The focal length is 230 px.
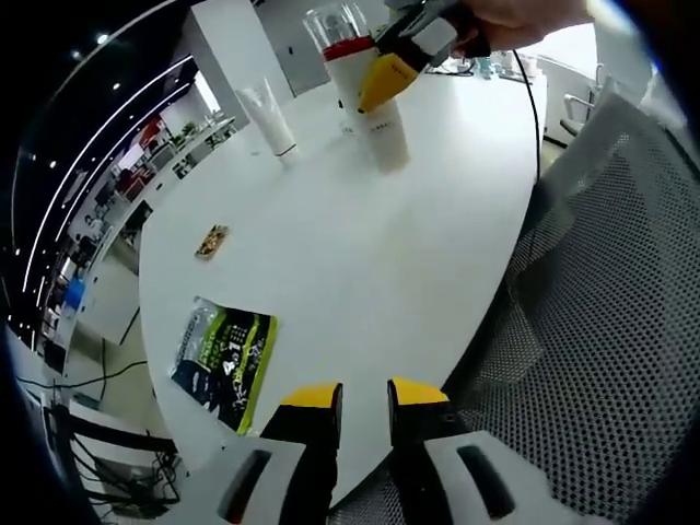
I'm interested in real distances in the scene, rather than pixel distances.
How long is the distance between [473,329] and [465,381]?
37mm

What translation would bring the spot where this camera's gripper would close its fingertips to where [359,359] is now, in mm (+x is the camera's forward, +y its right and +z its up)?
(38, 1, -11)

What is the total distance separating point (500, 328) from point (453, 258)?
71 millimetres

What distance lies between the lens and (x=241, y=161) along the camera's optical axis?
1.634ft

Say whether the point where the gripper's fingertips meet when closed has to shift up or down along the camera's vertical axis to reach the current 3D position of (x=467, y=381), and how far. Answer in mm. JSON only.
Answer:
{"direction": "down", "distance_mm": 23}

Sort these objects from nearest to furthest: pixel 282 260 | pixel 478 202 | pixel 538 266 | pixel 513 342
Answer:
1. pixel 513 342
2. pixel 538 266
3. pixel 478 202
4. pixel 282 260

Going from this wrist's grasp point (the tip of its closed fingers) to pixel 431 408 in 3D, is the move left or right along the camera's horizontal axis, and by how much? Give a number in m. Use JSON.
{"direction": "right", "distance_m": 0.031}

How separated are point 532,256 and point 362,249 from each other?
16.3 centimetres

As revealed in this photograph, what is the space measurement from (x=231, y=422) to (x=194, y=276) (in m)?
0.23

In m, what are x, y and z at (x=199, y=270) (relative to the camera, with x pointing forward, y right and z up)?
(0.284, -0.242, 0.008)

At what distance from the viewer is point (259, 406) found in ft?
0.52

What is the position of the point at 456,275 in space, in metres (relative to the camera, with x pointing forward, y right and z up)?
(0.177, 0.077, 0.001)

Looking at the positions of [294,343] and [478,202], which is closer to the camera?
[294,343]

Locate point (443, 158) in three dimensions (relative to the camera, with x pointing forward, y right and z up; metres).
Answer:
(0.268, 0.110, 0.159)

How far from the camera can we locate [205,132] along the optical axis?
2004 millimetres

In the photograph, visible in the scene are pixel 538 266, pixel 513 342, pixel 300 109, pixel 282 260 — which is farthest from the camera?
pixel 300 109

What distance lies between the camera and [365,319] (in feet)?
0.58

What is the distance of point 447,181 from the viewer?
240mm

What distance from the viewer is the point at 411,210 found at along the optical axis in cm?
22.7

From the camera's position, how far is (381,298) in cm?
18.5

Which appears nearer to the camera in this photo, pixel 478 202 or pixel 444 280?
pixel 444 280

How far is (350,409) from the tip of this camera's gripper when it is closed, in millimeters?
48

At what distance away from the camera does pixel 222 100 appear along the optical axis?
1.75m

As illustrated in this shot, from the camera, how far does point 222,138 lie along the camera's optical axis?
318.0 centimetres

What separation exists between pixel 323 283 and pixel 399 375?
0.11m

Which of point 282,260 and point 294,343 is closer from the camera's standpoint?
point 294,343

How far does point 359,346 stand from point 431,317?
0.06 meters
